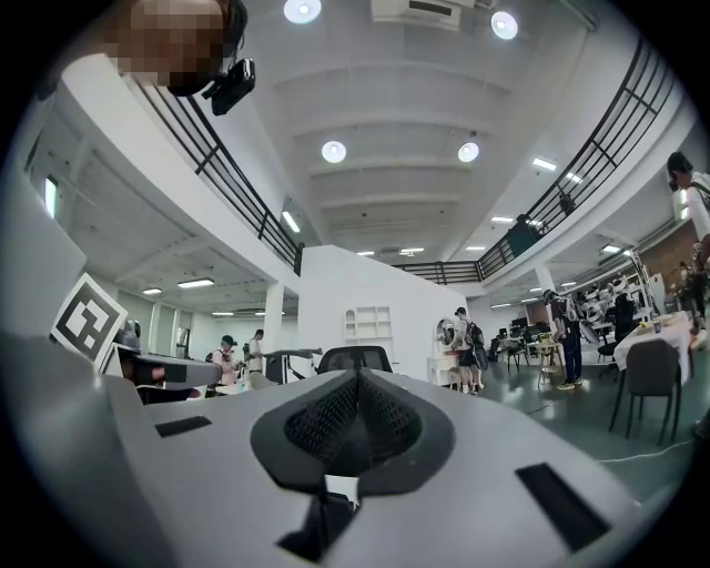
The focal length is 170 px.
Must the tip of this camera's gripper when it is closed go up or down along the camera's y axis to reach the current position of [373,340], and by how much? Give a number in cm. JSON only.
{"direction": "down", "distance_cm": 115.6}

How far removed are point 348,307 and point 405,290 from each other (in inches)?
58.46

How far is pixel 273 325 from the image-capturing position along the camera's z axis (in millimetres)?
3157

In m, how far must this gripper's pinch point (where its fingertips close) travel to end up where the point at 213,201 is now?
2.699

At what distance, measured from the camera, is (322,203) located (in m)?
6.565

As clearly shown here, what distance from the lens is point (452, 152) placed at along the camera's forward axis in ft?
14.756

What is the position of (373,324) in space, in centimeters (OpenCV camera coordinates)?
(31.1, 88.4, 377.8)

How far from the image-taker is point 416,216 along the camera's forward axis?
276.53 inches

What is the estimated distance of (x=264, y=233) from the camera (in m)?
3.302

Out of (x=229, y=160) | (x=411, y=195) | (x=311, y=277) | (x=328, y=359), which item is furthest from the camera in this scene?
(x=411, y=195)

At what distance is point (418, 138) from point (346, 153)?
96.24 inches

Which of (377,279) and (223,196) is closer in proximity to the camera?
(223,196)

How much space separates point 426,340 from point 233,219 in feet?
14.410

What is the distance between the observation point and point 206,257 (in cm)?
268.5

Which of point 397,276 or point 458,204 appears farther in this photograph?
point 458,204

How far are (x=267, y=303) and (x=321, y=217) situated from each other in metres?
4.867

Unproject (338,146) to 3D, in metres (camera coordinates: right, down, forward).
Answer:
(-0.518, -3.463, 3.447)

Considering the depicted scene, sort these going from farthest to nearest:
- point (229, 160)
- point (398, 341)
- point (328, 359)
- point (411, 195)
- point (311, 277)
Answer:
point (411, 195) → point (311, 277) → point (398, 341) → point (229, 160) → point (328, 359)

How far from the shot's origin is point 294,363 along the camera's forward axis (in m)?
2.524

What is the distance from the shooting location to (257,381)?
2006 mm

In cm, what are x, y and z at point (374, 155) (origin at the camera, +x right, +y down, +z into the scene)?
(50.1, -446.8, 488.5)

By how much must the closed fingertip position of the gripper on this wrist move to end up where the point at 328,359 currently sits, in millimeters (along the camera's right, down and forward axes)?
(-147, 318, 685)

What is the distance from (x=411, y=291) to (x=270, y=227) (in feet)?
12.270

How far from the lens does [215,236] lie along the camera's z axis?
175.5 centimetres

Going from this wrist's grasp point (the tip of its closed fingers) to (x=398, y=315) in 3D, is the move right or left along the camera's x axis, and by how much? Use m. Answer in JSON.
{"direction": "right", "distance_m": 0.931}

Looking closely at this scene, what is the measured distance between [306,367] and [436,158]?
728.8 centimetres

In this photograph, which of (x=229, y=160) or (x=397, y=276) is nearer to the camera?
(x=229, y=160)
